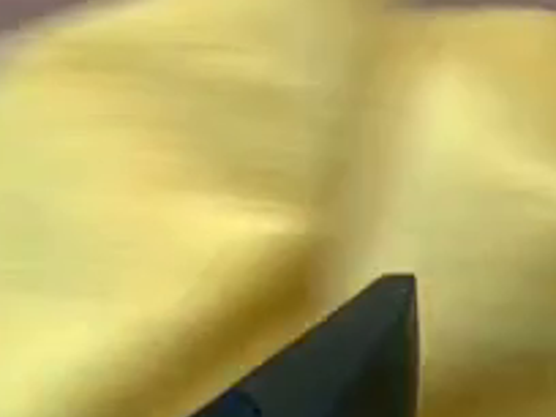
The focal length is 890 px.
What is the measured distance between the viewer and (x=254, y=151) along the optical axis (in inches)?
8.79

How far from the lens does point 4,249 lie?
22.8 cm

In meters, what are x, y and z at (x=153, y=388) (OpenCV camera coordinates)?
(-0.025, 0.039, 0.208)

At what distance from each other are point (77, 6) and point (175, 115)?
8.8 centimetres

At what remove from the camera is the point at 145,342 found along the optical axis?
209 millimetres

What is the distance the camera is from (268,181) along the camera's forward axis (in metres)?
0.221

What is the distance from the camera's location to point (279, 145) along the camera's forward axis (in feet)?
0.728

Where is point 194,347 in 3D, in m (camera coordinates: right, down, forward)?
(-0.017, 0.031, 0.209)

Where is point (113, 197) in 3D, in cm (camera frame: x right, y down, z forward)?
(-3.7, -0.3, 22.5)

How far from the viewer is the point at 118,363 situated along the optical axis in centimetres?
20.9

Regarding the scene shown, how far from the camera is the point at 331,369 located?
3.12 inches

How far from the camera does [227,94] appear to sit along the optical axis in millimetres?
228

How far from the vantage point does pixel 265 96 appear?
0.740 ft

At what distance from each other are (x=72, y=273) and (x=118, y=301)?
0.046ft
